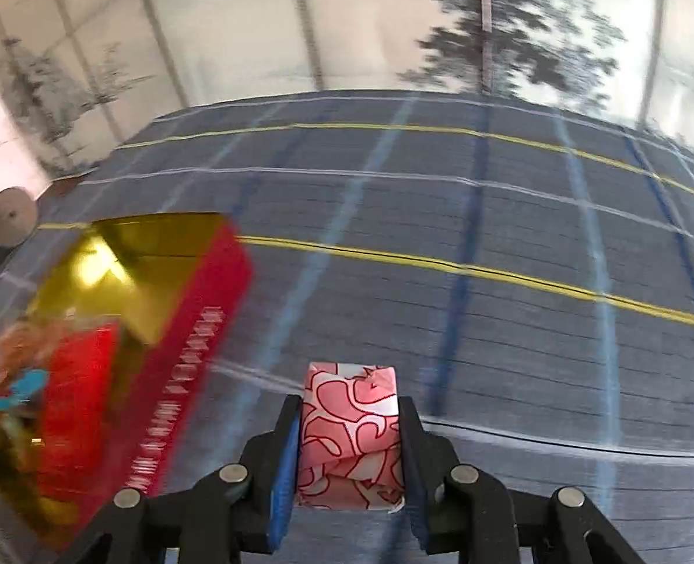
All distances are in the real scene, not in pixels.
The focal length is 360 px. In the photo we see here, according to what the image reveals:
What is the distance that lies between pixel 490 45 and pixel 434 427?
36.20 inches

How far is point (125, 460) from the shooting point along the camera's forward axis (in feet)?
0.44

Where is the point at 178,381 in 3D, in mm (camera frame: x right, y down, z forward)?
(-94, 54, 179)

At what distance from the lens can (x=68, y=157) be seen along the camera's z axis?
1.43m

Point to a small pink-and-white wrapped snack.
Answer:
(351, 433)

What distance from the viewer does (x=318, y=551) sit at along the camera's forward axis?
0.13 metres

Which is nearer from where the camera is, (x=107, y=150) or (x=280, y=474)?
(x=280, y=474)

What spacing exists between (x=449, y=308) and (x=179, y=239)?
0.681ft

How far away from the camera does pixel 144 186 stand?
1.337ft

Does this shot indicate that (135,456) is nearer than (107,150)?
Yes

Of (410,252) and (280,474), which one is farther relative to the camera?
(410,252)

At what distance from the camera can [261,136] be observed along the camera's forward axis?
17.08 inches

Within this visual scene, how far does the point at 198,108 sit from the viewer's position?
1.970 feet

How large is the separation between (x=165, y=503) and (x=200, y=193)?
34.5cm

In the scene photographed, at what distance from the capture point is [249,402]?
0.19 metres

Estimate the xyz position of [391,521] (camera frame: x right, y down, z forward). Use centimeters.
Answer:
(2.0, 10.9, 13.6)

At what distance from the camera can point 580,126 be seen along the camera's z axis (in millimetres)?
371

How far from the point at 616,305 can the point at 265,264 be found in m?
0.26
